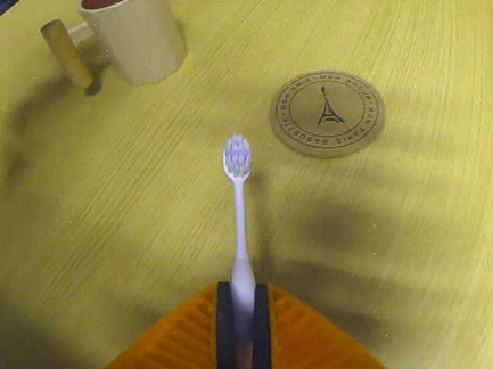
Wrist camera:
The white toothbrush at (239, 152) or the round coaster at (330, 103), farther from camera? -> round coaster
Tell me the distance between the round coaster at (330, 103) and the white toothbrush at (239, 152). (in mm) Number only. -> 138
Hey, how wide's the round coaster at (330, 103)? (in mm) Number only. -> 90
